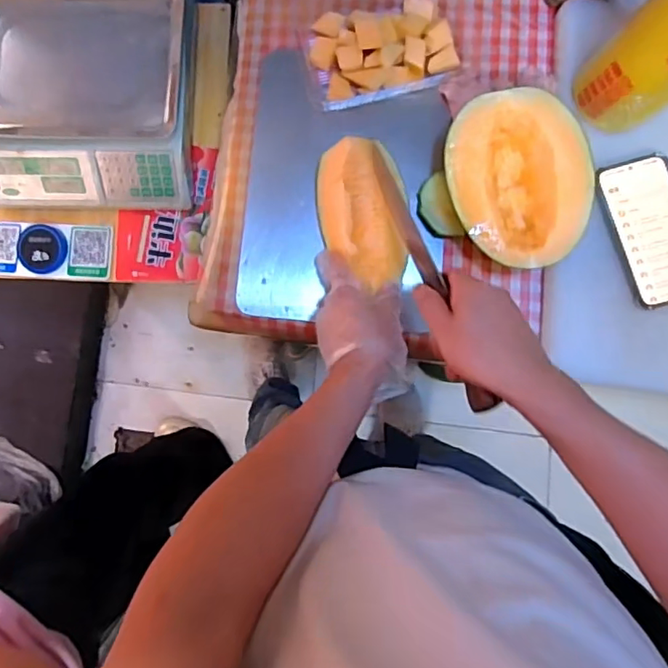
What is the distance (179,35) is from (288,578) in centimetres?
65.6

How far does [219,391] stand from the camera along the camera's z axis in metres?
1.519

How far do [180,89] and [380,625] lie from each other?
0.678m

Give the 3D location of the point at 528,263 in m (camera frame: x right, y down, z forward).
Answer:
(0.197, -0.079, 0.595)

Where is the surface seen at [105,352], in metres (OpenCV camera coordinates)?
(-0.662, 0.048, 1.499)

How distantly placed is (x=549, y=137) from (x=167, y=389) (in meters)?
1.226

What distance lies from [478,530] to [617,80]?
1.483 feet

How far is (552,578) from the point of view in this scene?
0.399m

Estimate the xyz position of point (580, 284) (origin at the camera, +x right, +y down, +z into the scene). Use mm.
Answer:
(265, -61, 642)

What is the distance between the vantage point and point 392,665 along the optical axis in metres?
0.295

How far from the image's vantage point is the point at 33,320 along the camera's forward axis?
4.571ft

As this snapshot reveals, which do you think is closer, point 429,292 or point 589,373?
point 429,292

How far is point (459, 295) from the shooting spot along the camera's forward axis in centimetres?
47.8

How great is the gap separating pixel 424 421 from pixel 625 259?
860mm

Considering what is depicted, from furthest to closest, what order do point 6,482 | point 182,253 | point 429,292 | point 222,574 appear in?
point 6,482 > point 182,253 > point 429,292 > point 222,574

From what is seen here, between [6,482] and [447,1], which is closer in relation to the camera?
[447,1]

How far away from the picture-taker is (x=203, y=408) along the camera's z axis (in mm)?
1554

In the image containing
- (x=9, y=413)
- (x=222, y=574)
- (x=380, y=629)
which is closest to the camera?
(x=380, y=629)

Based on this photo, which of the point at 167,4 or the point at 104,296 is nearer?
the point at 167,4

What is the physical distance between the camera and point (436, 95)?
655 millimetres

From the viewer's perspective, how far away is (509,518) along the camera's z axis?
0.464m

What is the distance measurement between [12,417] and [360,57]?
128.2 centimetres

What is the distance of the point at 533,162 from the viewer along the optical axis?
60.3 centimetres
